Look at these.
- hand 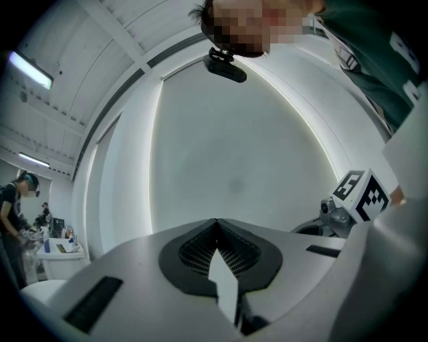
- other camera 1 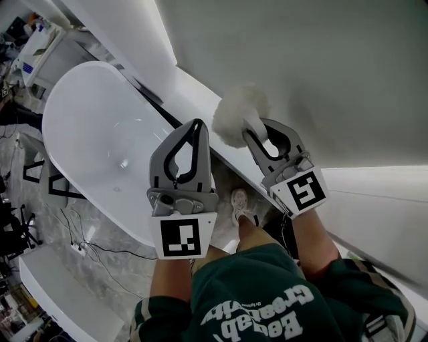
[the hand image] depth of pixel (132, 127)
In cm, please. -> ~44.5 cm
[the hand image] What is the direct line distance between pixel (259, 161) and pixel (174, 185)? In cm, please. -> ~32.9 cm
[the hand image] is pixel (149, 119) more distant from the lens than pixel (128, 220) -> yes
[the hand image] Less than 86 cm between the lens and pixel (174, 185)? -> yes
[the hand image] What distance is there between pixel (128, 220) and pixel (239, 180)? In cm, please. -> ~45.1 cm
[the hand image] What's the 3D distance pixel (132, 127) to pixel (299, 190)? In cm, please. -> ~79.6 cm
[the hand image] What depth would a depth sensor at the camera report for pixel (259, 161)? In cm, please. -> ~30.7 cm
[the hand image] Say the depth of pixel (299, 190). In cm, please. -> ~24.3 cm
